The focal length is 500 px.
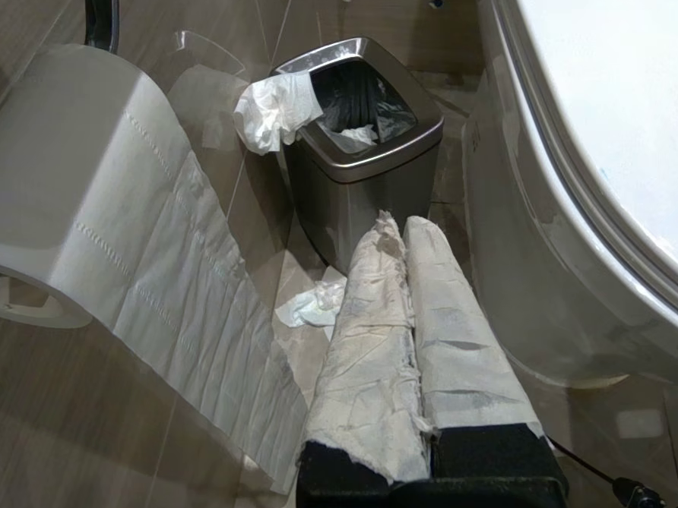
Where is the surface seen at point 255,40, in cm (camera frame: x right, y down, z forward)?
(-11.1, -28.2, 66.0)

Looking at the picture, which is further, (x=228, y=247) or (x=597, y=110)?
(x=597, y=110)

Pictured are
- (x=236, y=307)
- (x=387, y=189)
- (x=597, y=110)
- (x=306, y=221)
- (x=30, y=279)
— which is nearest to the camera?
(x=30, y=279)

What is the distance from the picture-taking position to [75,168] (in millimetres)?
181

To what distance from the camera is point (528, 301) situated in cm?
66.7

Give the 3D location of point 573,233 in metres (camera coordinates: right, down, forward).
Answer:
(0.191, -0.016, 0.395)

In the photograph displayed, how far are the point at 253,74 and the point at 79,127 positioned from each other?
1.676ft

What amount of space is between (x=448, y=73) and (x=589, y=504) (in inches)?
35.50

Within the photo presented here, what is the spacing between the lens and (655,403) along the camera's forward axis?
69.9 centimetres

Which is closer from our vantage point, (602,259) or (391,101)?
(602,259)

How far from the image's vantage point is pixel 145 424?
42.0cm

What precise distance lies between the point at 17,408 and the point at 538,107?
44.9cm

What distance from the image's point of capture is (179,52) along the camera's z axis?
0.434m

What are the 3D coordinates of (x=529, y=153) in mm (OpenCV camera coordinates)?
(175, -92, 448)

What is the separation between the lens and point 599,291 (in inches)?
15.32

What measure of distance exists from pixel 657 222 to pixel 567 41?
0.659ft

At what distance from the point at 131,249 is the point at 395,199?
0.502 metres

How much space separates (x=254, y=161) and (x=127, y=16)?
352 millimetres

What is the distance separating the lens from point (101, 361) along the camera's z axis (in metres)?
0.352

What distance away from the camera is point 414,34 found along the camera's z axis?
1.072 metres

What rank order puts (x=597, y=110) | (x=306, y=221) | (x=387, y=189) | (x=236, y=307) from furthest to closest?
(x=306, y=221)
(x=387, y=189)
(x=597, y=110)
(x=236, y=307)

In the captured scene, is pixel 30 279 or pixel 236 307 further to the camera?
pixel 236 307

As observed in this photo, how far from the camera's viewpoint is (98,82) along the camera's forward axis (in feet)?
0.643
